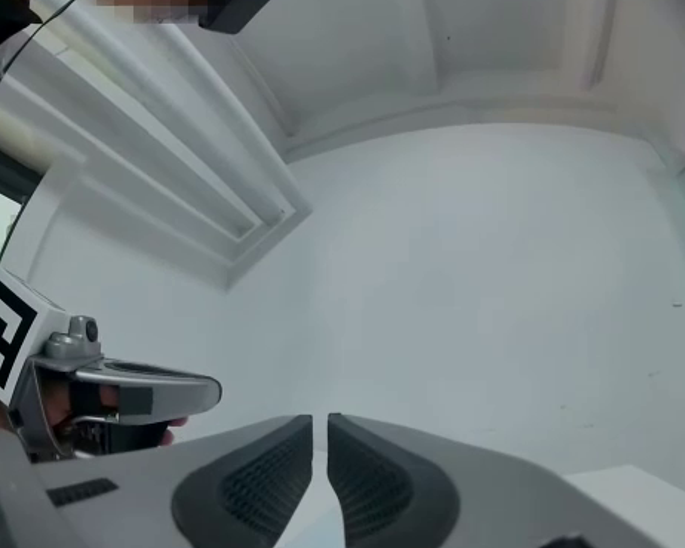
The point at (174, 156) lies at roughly 0.887 meters from the camera.
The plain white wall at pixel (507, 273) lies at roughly 0.790 meters from the camera.
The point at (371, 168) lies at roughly 1.273 meters from the camera.
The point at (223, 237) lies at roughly 1.356 meters from the camera.
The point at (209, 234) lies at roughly 1.251 meters from the camera.
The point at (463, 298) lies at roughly 0.815 meters from the camera.
